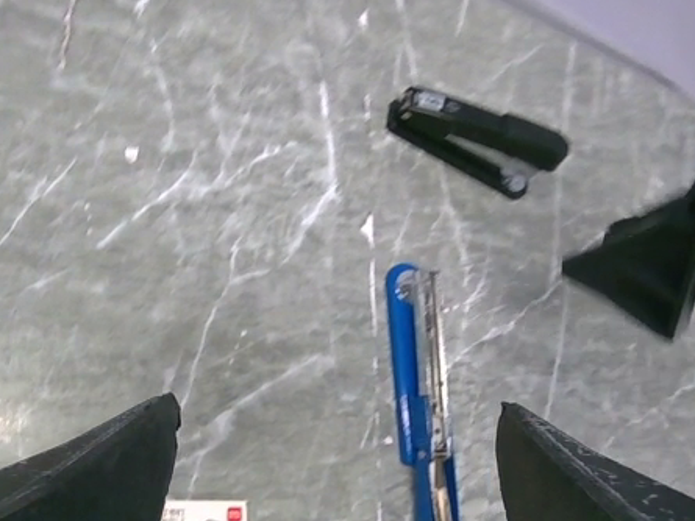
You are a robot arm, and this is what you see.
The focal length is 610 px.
The separation between the fingertips and the black stapler at x=464, y=134 measures 40.6cm.
The separation between the fingertips and the blue stapler at x=422, y=429 measures 28.7cm.
